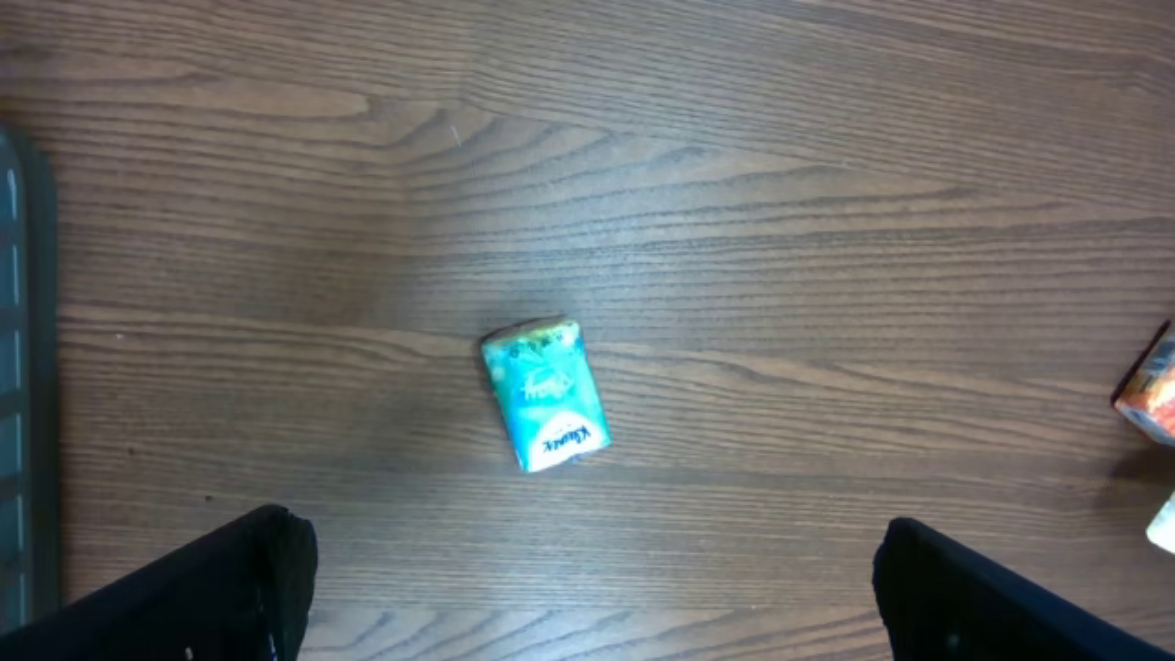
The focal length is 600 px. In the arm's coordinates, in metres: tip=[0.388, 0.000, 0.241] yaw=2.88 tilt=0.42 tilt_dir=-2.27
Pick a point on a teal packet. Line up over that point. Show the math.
Teal packet: at (537, 358)
Going straight down, the gripper lands at: (509, 367)
Offset right in the image: about 0.014 m
Offset up in the image: about 0.004 m
Image right, in the arm's axes = (cos(yaw), sin(yaw)) = (cos(2.88), sin(2.88)) = (-0.966, 0.259)
Image up, in the arm's axes = (-sin(yaw), cos(yaw)) = (-0.259, -0.966)
Move = offset right * image right + offset up * image up = 0.014 * (-0.966, 0.259) + 0.004 * (-0.259, -0.966) = (-0.015, 0.000) m
Target = tip + move = (0.388, 0.000) + (-0.015, 0.000) = (0.373, 0.000) m
Length of the move = sqrt((-0.015)^2 + 0.000^2) = 0.015 m
Already lined up (within 0.02 m)? 0.015 < 0.02, so yes
